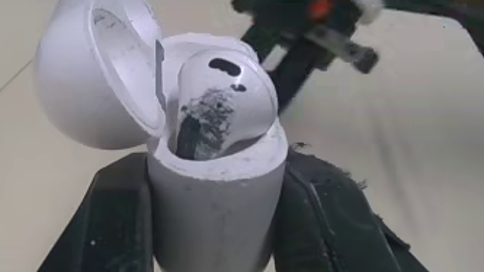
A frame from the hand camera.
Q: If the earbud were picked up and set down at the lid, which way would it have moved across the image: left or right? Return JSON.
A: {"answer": "left"}
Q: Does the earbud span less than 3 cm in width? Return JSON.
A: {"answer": true}
